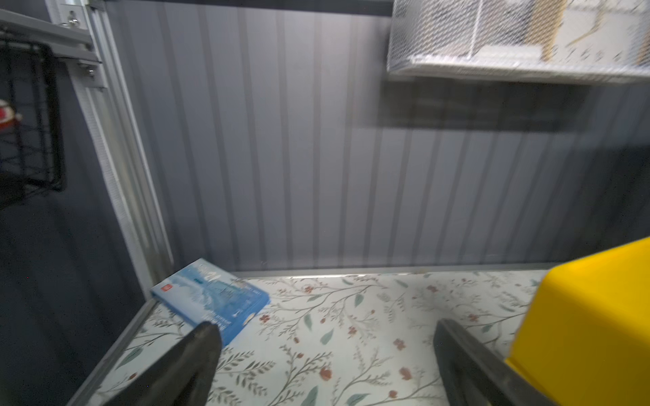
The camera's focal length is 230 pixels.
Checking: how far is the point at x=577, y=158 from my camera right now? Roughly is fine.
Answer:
The camera is 46 cm from the point at x=577, y=158.
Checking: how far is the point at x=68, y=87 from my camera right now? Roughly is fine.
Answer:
The camera is 32 cm from the point at x=68, y=87.
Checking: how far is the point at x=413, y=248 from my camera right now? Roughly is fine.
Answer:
The camera is 51 cm from the point at x=413, y=248.
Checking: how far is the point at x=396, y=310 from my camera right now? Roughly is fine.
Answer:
The camera is 39 cm from the point at x=396, y=310.
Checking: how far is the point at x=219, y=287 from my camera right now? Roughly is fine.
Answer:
The camera is 40 cm from the point at x=219, y=287.
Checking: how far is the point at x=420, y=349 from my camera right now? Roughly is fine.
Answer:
The camera is 33 cm from the point at x=420, y=349.
